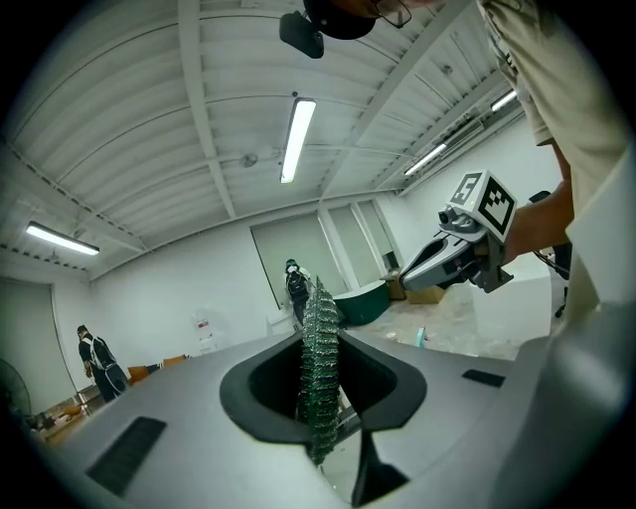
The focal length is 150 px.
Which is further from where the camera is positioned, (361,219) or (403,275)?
(361,219)

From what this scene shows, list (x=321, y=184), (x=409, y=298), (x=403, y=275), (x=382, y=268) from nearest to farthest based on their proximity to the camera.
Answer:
(x=403, y=275) < (x=409, y=298) < (x=321, y=184) < (x=382, y=268)

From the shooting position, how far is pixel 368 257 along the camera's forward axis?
11.996 ft

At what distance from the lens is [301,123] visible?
116.0 cm

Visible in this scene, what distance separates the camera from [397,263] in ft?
12.858

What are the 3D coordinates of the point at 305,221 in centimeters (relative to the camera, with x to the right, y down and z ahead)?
(-31.2, -82.6, 336.5)

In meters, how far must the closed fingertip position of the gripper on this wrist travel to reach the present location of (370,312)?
2.862

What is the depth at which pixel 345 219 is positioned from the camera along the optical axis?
144.80 inches

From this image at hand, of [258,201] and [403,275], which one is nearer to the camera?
[403,275]

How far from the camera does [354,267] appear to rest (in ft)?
11.331

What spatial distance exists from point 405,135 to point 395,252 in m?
2.865

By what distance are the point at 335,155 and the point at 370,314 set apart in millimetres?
2905

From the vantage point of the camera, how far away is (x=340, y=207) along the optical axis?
146.42 inches

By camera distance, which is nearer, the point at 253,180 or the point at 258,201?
the point at 253,180

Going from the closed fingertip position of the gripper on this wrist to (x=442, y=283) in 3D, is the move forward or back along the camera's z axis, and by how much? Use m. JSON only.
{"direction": "forward", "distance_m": 0.067}

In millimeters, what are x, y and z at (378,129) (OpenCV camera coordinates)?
(932, -2023, 1863)

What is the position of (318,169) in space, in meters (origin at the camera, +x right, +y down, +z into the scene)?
(-0.013, -1.585, 2.479)

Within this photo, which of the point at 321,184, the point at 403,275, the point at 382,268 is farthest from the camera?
the point at 382,268

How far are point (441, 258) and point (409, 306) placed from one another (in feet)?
9.874

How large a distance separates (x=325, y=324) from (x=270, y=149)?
184.5 cm

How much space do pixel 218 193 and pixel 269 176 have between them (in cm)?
86.4

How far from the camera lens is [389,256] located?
12.741 ft

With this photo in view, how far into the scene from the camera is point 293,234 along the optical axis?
10.446ft

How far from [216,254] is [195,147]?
1814 millimetres

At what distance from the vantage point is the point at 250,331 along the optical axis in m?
2.336

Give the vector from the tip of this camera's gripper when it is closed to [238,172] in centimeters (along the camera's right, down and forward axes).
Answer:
(-113.1, -124.3, 168.4)

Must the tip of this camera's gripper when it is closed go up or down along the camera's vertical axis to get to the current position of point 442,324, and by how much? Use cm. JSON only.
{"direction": "down", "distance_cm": 85.7}
